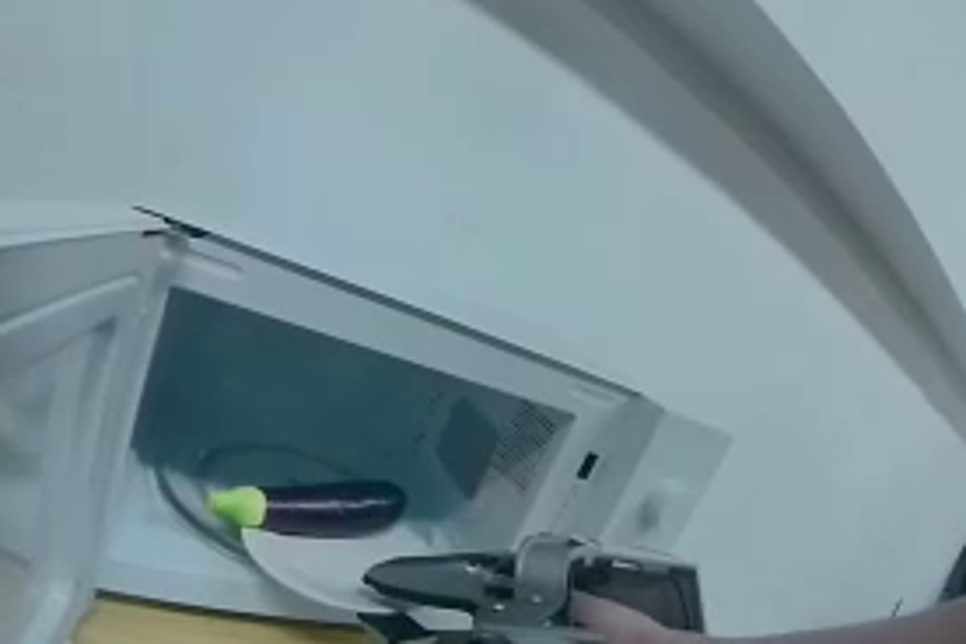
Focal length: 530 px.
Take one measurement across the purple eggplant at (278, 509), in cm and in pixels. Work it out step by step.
Physical span ≈ 15.8 cm
Endpoints: (211, 509), (404, 509)
Span in the image = 404 - 211 = 193 px
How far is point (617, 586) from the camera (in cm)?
27.3
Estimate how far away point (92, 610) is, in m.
0.29
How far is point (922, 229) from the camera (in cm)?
78.6
